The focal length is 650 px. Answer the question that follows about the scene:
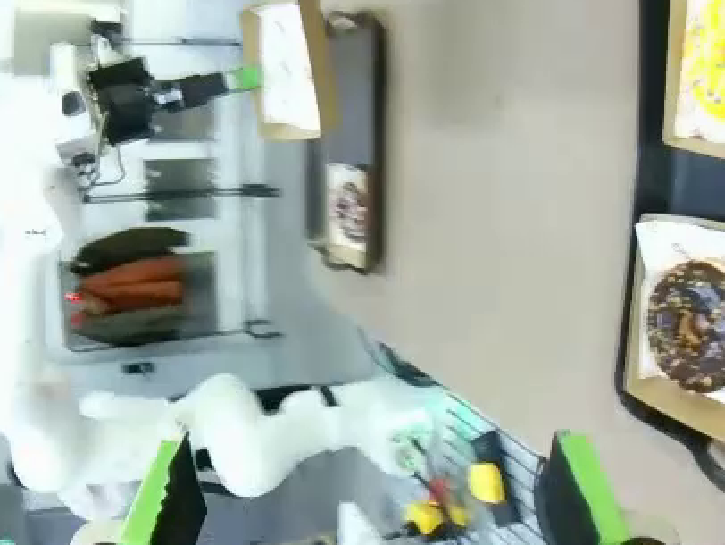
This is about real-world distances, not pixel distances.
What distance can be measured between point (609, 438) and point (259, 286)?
418.9 centimetres

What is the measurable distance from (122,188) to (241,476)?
141.21 inches

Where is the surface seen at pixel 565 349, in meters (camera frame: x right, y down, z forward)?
(0.197, 0.075, 0.606)

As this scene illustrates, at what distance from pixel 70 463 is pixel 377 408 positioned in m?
0.52

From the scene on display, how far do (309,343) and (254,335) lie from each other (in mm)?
882

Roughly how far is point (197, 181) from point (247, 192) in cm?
36.1

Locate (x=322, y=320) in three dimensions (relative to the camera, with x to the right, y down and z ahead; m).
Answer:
(-0.228, 0.274, 3.667)

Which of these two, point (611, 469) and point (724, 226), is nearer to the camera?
point (724, 226)

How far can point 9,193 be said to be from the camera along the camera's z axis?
619 mm

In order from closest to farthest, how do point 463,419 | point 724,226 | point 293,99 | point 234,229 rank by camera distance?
1. point 724,226
2. point 293,99
3. point 463,419
4. point 234,229

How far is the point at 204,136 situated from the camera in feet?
14.17

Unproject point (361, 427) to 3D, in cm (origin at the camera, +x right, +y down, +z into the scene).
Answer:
(-0.1, 27.0, 110.3)

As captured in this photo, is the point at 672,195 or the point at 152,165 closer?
the point at 672,195

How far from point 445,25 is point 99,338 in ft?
13.30

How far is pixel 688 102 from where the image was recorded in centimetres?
40.0

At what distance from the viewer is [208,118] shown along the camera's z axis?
430.2 cm

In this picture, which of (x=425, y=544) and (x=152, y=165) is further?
(x=152, y=165)

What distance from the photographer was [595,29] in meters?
0.52

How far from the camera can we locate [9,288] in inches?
29.05

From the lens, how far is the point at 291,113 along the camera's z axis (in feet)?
2.09

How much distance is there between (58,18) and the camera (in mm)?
3743

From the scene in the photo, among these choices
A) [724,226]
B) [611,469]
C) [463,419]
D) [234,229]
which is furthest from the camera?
[234,229]

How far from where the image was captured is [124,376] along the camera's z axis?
432.9 cm
